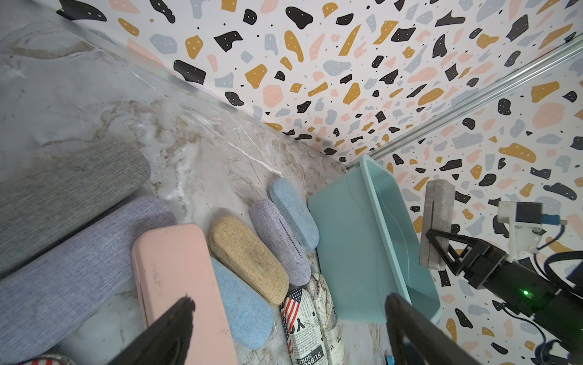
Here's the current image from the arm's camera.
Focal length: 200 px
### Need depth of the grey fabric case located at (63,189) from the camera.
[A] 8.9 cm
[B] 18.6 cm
[B]

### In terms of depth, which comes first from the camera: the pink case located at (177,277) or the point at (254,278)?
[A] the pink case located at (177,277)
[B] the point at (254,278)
[A]

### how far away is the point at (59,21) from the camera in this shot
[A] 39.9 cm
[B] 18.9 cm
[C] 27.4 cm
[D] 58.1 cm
[C]

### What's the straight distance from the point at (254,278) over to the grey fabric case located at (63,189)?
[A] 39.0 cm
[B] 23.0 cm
[B]

